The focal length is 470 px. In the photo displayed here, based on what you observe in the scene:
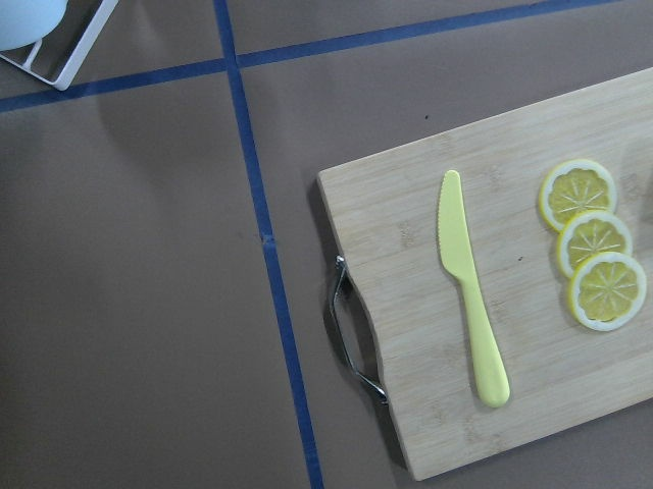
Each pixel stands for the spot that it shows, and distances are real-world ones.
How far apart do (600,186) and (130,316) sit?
362 mm

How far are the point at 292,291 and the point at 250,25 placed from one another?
0.666 ft

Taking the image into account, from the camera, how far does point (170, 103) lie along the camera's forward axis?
0.352 meters

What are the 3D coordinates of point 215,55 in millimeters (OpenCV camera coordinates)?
(-83, -144, 355)

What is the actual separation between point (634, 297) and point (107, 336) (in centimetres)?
39.1

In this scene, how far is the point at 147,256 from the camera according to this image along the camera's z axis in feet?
1.145

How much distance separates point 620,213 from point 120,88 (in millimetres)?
386

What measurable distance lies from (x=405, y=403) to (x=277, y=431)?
0.097 meters

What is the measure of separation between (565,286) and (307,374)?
0.204 metres

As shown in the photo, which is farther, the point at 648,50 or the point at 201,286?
the point at 648,50

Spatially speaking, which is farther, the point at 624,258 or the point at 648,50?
the point at 648,50

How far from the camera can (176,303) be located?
0.350 m

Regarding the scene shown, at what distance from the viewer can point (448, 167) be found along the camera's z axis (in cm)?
35.1

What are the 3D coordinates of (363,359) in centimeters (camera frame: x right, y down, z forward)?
(2.8, 8.4, 35.7)

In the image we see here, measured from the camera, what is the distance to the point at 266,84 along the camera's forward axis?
1.172 ft

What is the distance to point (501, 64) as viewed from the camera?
0.368 metres

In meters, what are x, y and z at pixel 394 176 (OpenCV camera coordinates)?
(0.049, -0.052, 0.349)

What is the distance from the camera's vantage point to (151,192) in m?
0.350

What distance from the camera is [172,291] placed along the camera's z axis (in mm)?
350

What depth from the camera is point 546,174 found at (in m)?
0.355

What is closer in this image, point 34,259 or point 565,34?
point 34,259
